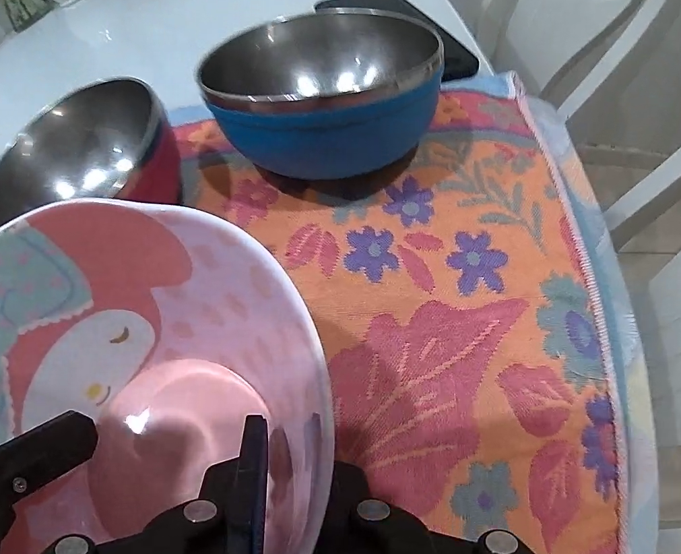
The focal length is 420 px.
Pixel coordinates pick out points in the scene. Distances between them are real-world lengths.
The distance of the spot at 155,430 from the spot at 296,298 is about 94 mm.
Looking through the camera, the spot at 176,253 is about 117 mm away.
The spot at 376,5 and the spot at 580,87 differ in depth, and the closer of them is the spot at 376,5.
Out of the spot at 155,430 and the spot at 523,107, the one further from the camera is the spot at 523,107.
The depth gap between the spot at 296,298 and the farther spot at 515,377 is 67 mm.
